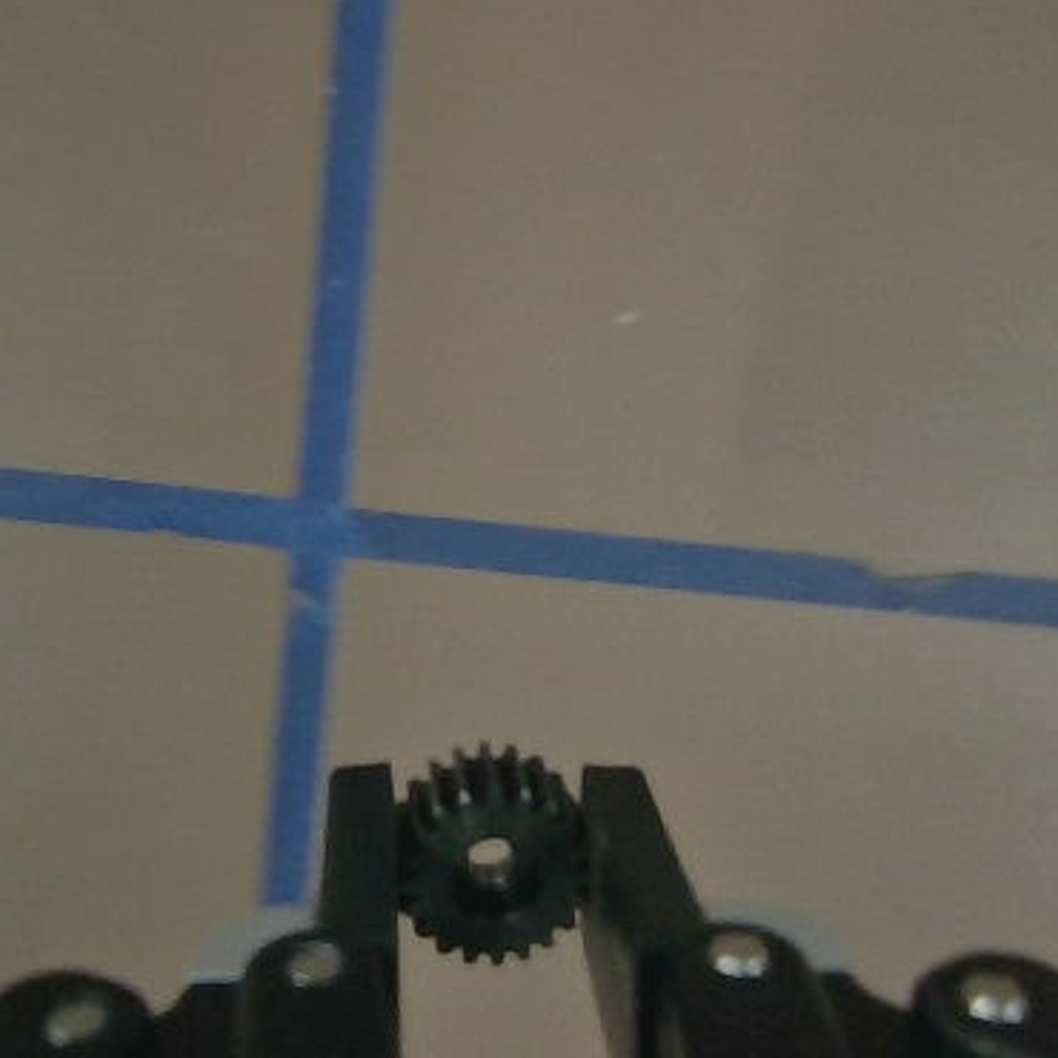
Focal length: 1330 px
What does the small toothed gear near column 493, row 842 measure across? Tell me briefly. Answer: The small toothed gear near column 493, row 842: about 1.9 cm.
Give me the depth of the small toothed gear near column 493, row 842. Tell me briefly. Answer: Depth: 14.3 cm.
